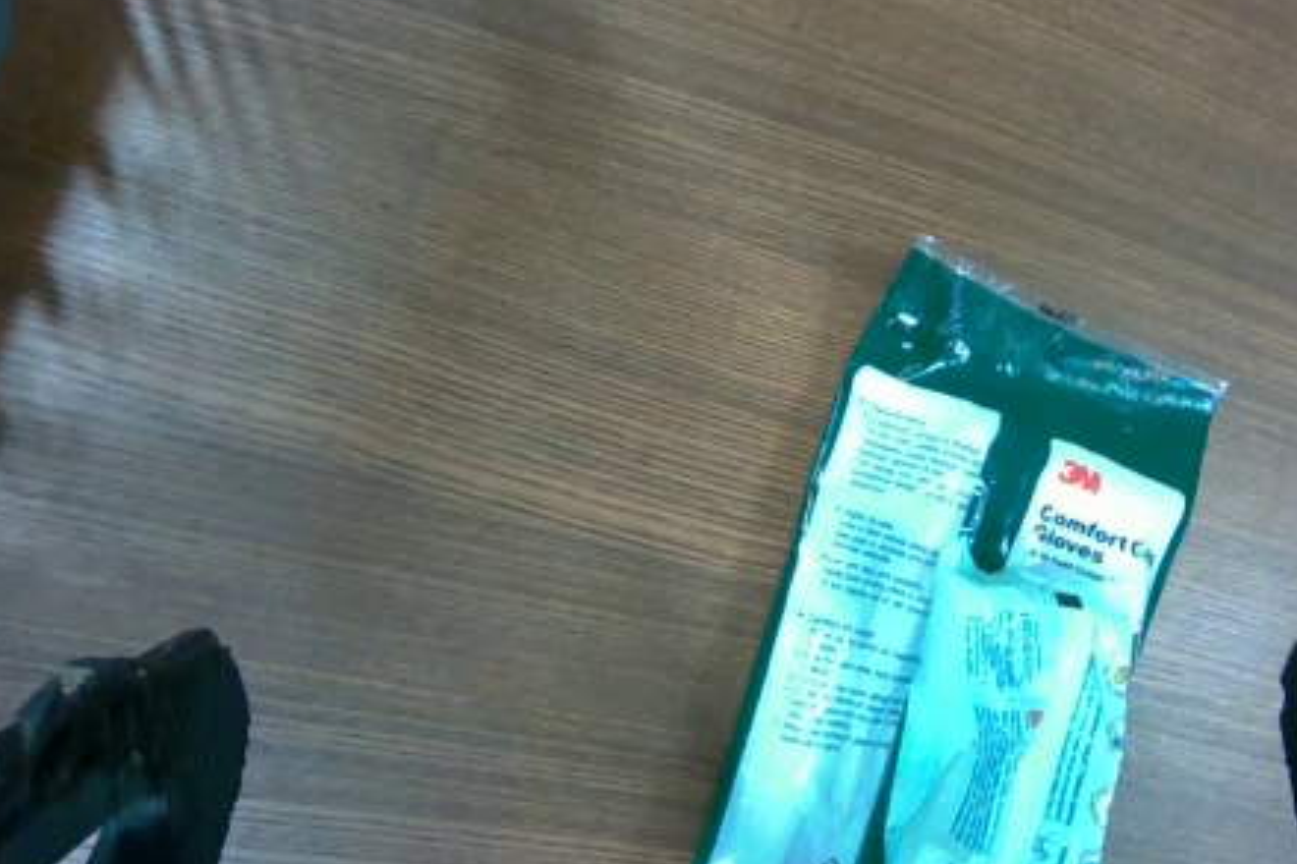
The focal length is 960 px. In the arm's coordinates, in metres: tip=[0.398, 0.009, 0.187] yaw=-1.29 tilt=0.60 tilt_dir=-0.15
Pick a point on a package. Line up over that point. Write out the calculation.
Package: pixel (1015, 432)
Spot straight below the gripper: (601, 507)
Offset right in the picture ≈ 0.134 m
Offset up in the picture ≈ 0.023 m
Picture right, in the arm's axes = (cos(yaw), sin(yaw)) = (cos(-1.29), sin(-1.29)) = (0.277, -0.961)
Picture up, in the arm's axes = (-sin(yaw), cos(yaw)) = (0.961, 0.277)
Move = offset right × picture right + offset up × picture up = 0.134 × (0.277, -0.961) + 0.023 × (0.961, 0.277) = (0.059, -0.122) m
New position = tip + move = (0.398, 0.009) + (0.059, -0.122) = (0.457, -0.113) m
Distance to move = √(0.059² + (-0.122)²) = 0.136 m
Lined up to begin with (within 0.02 m)? 0.136 ≥ 0.02, so no
